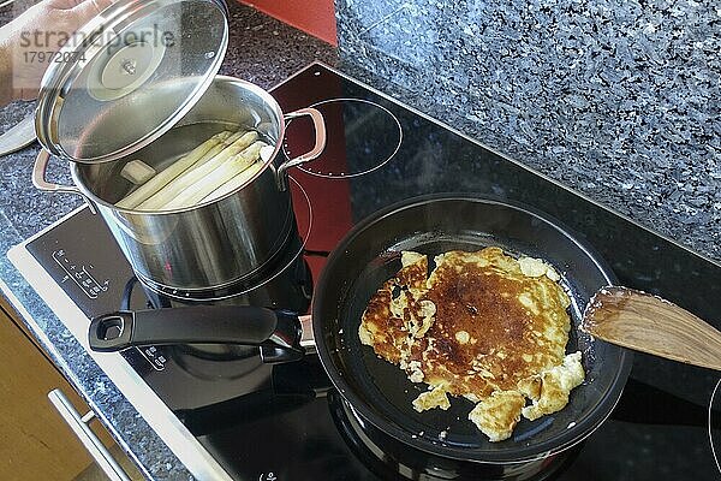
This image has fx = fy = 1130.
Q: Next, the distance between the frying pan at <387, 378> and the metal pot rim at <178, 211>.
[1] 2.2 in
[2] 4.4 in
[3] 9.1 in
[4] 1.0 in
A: 3
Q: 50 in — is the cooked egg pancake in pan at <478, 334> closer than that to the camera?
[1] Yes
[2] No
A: 1
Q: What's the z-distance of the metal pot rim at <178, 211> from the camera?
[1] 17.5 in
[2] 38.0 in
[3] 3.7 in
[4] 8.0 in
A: 2
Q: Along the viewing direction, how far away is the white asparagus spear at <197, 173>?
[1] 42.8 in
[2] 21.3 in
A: 1
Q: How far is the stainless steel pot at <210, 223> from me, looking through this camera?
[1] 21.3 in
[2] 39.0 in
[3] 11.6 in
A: 2
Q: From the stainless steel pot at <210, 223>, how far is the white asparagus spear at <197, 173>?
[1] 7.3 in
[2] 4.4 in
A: 2
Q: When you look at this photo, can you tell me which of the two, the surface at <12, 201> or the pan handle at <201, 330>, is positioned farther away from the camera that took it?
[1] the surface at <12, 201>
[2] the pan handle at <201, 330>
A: 1
